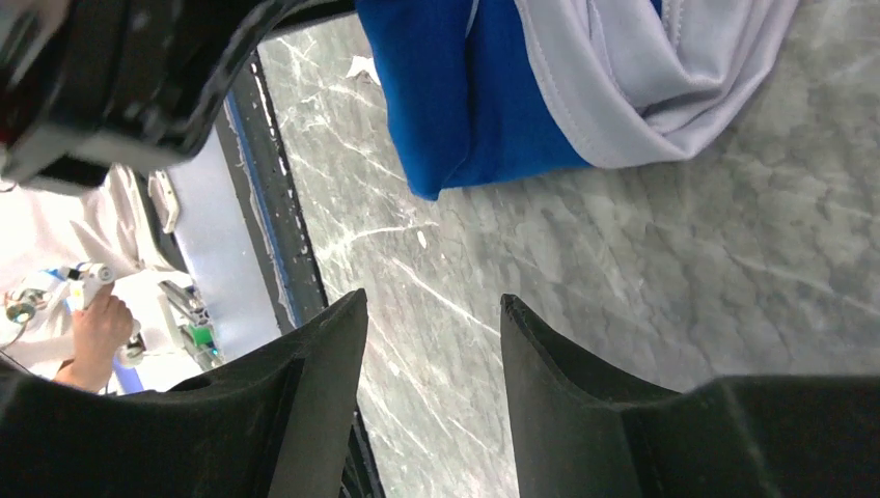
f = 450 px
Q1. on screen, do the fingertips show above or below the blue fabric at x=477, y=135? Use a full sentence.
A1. In the image, the fingertips are below the blue fabric at x=477, y=135.

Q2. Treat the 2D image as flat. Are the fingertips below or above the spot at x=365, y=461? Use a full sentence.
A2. In the 2D image, the fingertips are above the spot at x=365, y=461.

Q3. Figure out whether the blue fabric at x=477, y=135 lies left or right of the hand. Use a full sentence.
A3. To reach the blue fabric at x=477, y=135, the hand has to go right.

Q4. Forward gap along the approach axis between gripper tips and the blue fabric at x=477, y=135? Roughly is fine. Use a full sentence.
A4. Depth-wise, along the approach, the blue fabric at x=477, y=135 lies in front of the fingers by 0.04m.

